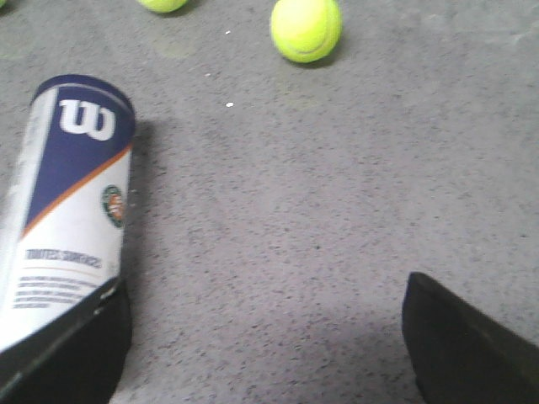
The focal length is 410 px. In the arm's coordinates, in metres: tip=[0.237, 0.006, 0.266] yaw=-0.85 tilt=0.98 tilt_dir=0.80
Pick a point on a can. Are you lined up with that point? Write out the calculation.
Can: at (62, 229)
Going straight down, the gripper lands at: (307, 402)
Error right in the picture ~ -0.134 m
Error up in the picture ~ 0.083 m
Picture right, in the arm's axes = (cos(yaw), sin(yaw)) = (cos(-0.85), sin(-0.85)) = (0.660, -0.751)
Picture up, in the arm's axes = (-sin(yaw), cos(yaw)) = (0.751, 0.660)
Move = error right * picture right + error up * picture up = -0.134 * (0.660, -0.751) + 0.083 * (0.751, 0.660) = (-0.026, 0.155) m
Goal = tip + move = (0.237, 0.006) + (-0.026, 0.155) = (0.211, 0.161) m
Distance to move = sqrt((-0.026)**2 + 0.155**2) = 0.157 m
Lined up (within 0.02 m)? 0.157 >= 0.02, so no
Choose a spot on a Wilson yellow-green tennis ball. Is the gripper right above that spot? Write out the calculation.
Wilson yellow-green tennis ball: at (306, 25)
Going straight down, the gripper lands at: (307, 402)
Error right in the picture ~ 0.020 m
Error up in the picture ~ 0.293 m
Picture right, in the arm's axes = (cos(yaw), sin(yaw)) = (cos(-0.85), sin(-0.85)) = (0.660, -0.751)
Picture up, in the arm's axes = (-sin(yaw), cos(yaw)) = (0.751, 0.660)
Move = error right * picture right + error up * picture up = 0.020 * (0.660, -0.751) + 0.293 * (0.751, 0.660) = (0.233, 0.178) m
Goal = tip + move = (0.237, 0.006) + (0.233, 0.178) = (0.470, 0.184) m
Distance to move = sqrt(0.233**2 + 0.178**2) = 0.293 m
Lined up (within 0.02 m)? 0.293 >= 0.02, so no
